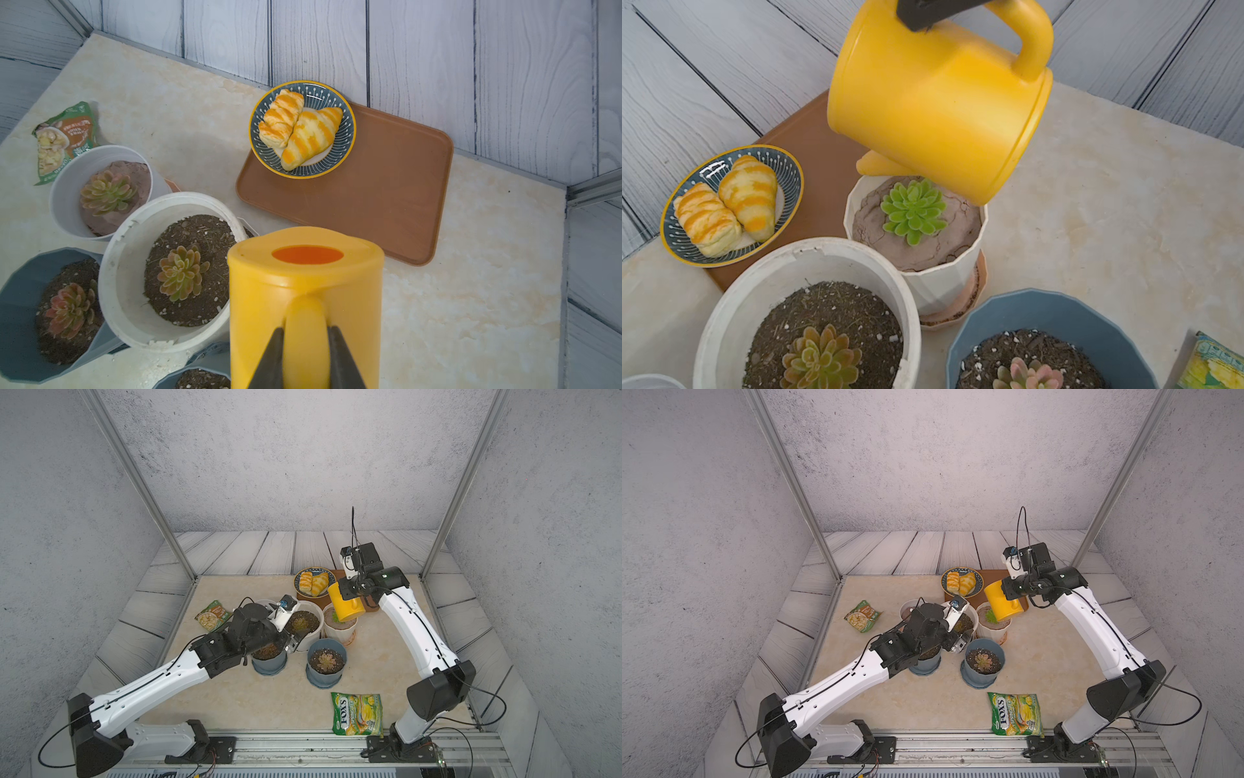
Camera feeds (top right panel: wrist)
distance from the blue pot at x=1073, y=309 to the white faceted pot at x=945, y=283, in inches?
About 4.0 inches

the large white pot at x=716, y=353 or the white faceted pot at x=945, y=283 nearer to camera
The large white pot

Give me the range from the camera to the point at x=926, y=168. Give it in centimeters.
About 22.3 centimeters

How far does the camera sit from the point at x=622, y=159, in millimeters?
About 412 millimeters

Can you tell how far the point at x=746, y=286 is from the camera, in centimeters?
About 26.9 centimeters

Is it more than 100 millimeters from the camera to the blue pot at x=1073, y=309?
Yes

